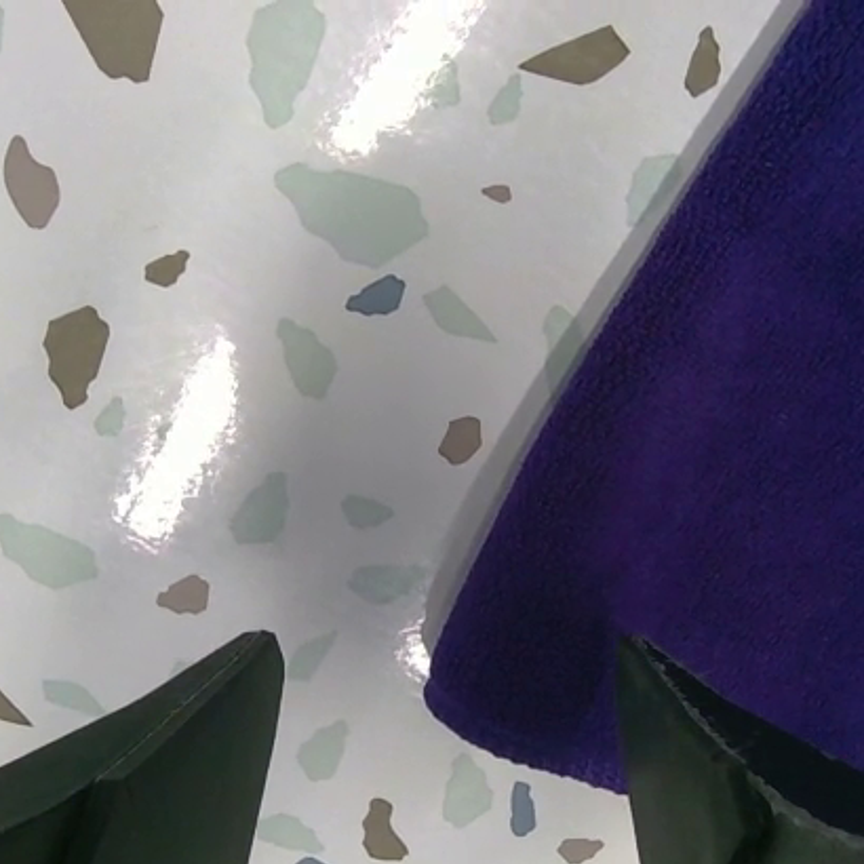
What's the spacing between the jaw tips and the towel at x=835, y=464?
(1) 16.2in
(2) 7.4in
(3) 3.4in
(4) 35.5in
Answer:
(3) 3.4in
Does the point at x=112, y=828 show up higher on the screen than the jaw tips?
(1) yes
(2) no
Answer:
(2) no
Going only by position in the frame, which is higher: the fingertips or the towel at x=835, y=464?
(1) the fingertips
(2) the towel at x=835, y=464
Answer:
(2) the towel at x=835, y=464
